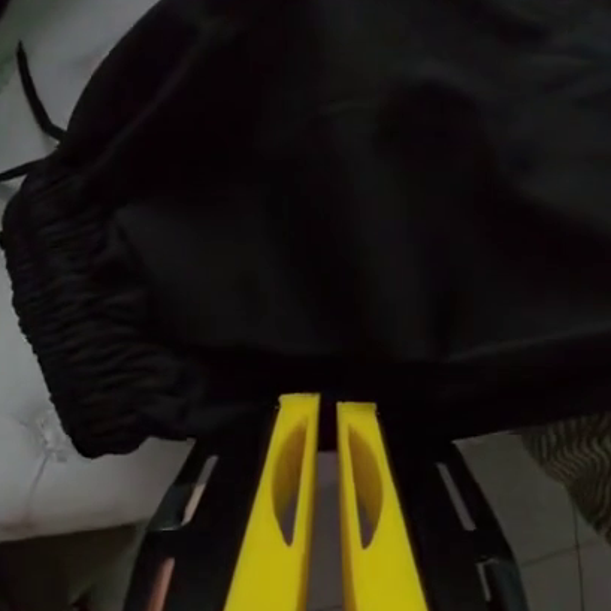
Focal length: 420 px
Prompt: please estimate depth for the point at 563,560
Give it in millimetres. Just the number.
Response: 1044

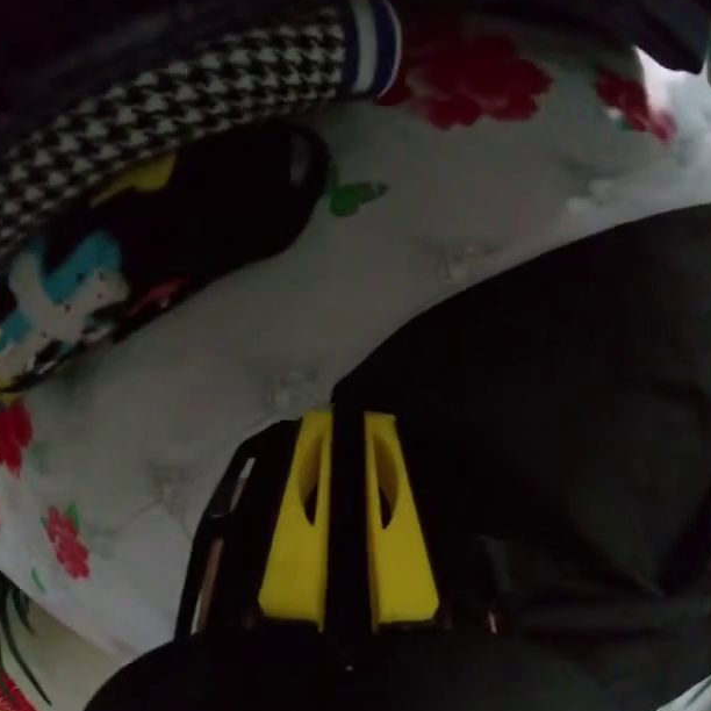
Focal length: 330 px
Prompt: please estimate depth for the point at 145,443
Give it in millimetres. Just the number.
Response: 249

